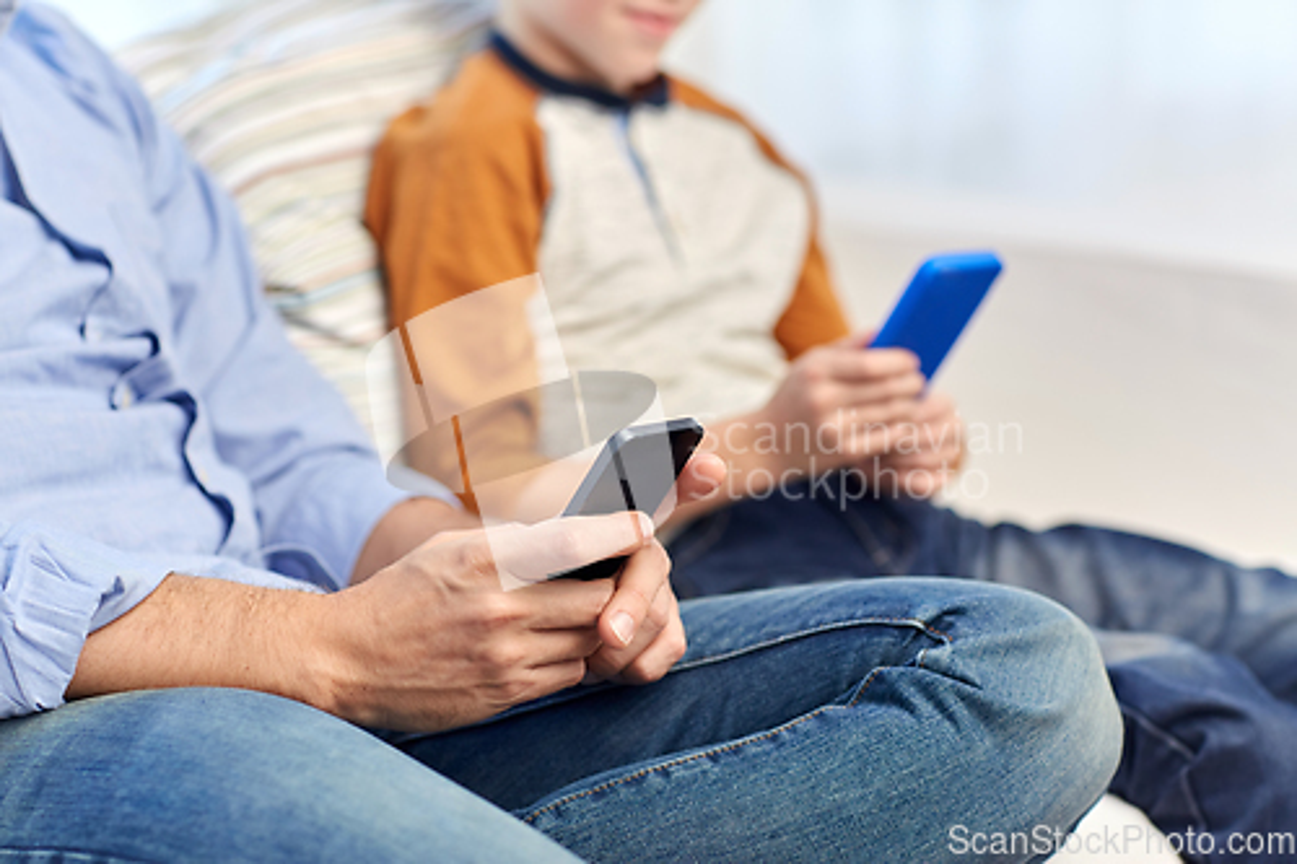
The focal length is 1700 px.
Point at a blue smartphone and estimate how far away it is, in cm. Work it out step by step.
Pixel: (940, 307)
Endpoints: (904, 346), (987, 252)
Size in the image = sqrt((987 - 904)^2 + (346 - 252)^2) = 125 px
Physical size ≈ 7.8 cm
Distance = focal length * physical size / size in the image = 1700 * 7.8 / 125 = 106.1 cm
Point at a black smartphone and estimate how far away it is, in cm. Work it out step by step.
Pixel: (631, 478)
Endpoints: (556, 577), (680, 419)
Size in the image = sqrt((680 - 556)^2 + (577 - 419)^2) = 201 px
Physical size ≈ 8.9 cm
Distance = focal length * physical size / size in the image = 1700 * 8.9 / 201 = 75.3 cm
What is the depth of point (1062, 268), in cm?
141.2
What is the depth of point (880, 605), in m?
0.888
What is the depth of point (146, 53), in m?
1.208
